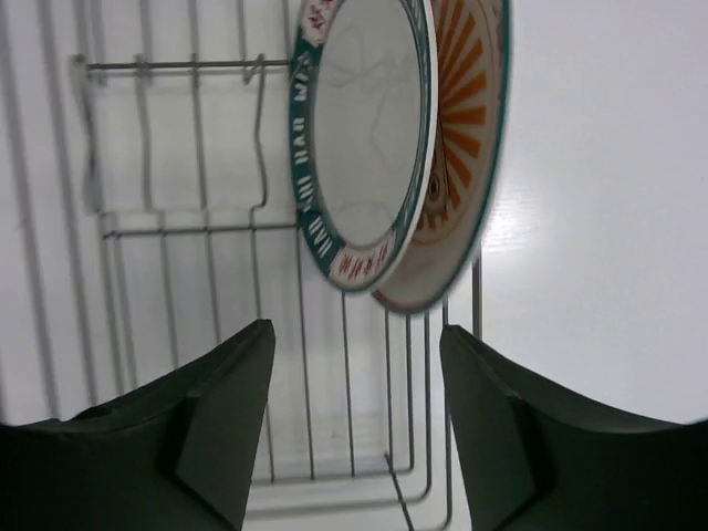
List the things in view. Two plates, a wire rack, a white surface, two gripper fingers
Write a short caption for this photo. Two decorated plates stand in a wire dish rack in front of a dark two-fingered gripper.
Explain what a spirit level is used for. A spirit level is used to check whether a surface is perfectly horizontal or vertical.
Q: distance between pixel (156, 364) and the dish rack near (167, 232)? 0.098 m
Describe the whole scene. A wire rack sits on a plain white surface, with two patterned plates standing upright near the top of the view. One has a teal and red patterned rim around a pale center, and the other has an orange ray design. Two dark gripper fingers reach in from the bottom.
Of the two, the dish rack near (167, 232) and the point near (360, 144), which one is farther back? The dish rack
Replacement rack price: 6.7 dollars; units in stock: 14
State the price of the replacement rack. 6.7 dollars
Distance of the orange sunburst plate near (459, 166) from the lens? 0.159 m
